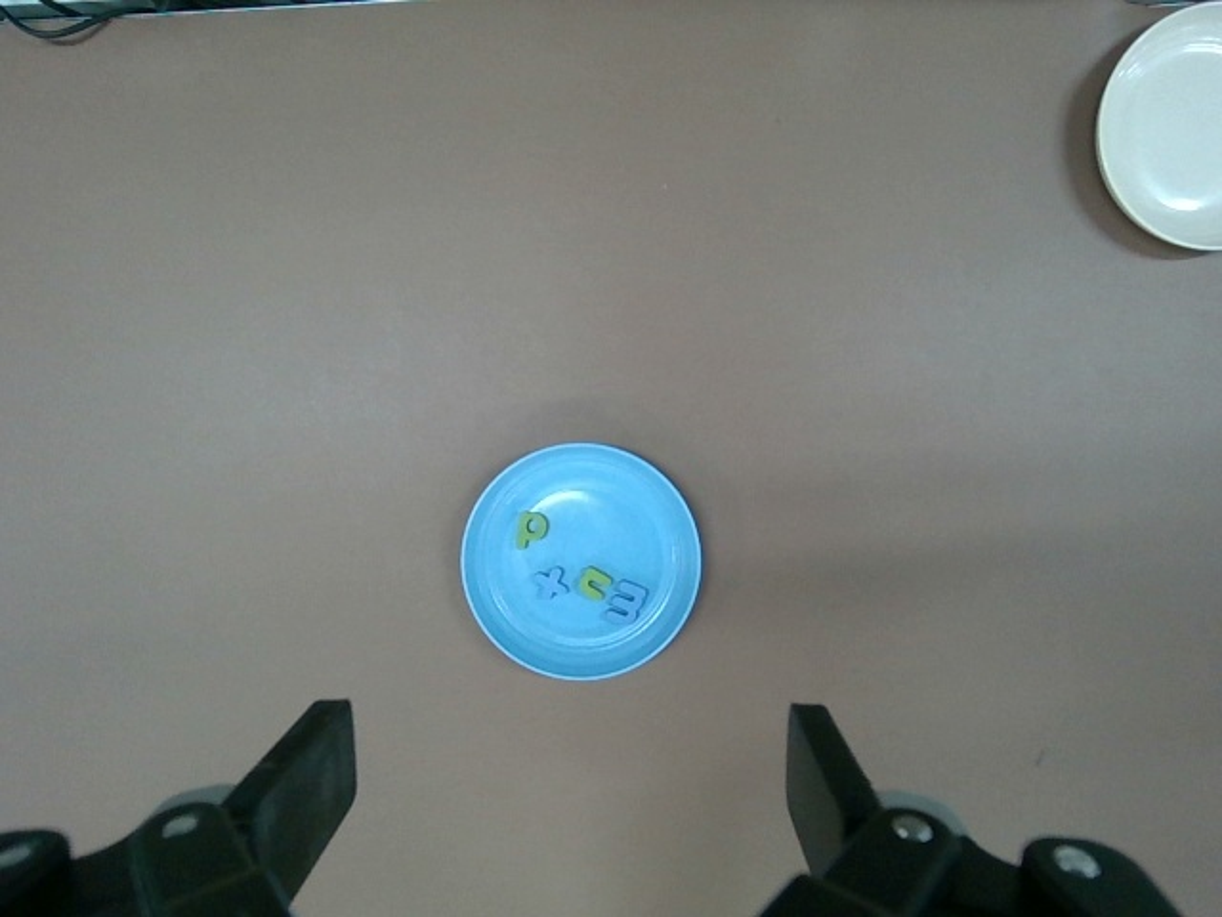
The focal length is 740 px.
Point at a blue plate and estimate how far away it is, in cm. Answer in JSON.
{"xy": [652, 509], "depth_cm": 63.1}
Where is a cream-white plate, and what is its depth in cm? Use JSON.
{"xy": [1163, 125], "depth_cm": 61.6}
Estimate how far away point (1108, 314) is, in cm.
63.6
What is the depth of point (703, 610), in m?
0.643
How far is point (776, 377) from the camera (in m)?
0.635
